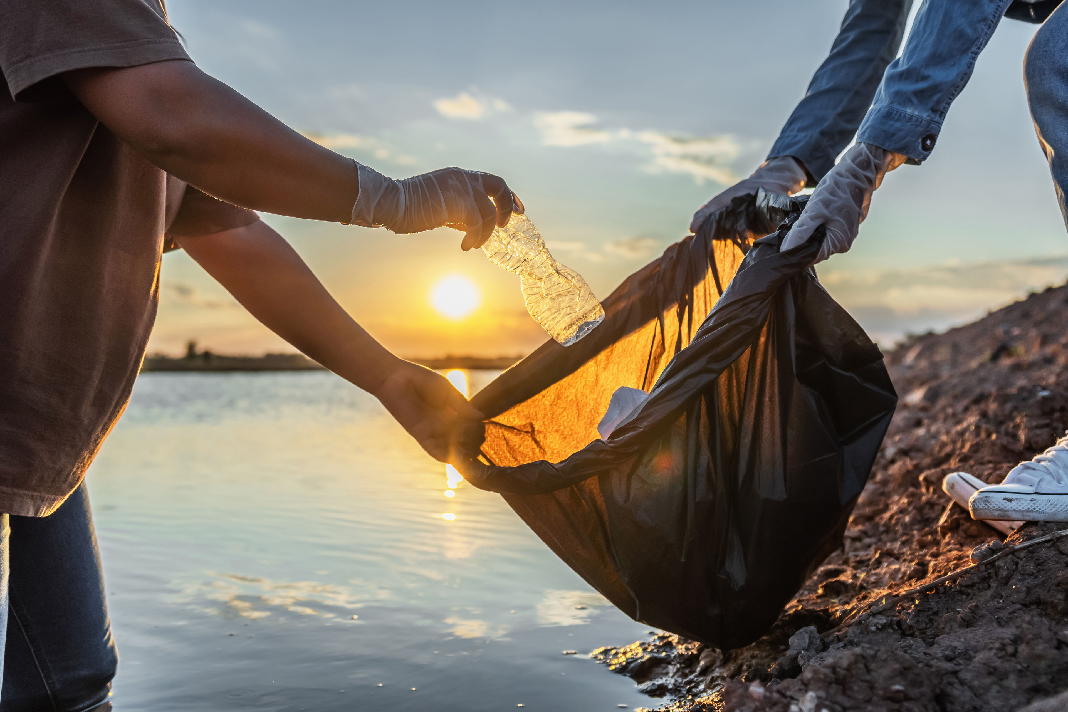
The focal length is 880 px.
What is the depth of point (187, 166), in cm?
72.8
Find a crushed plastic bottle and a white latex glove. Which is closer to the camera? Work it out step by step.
Crushed plastic bottle: at (545, 281), depth ≈ 122.7 cm
White latex glove: at (435, 202), depth ≈ 85.7 cm
Depths: 85.7 < 122.7
Closer: white latex glove
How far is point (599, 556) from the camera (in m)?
0.94
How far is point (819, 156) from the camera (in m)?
1.23
